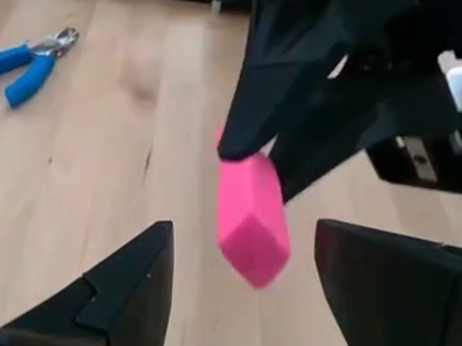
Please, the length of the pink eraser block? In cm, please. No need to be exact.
4 cm

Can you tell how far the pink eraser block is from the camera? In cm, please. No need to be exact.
11 cm

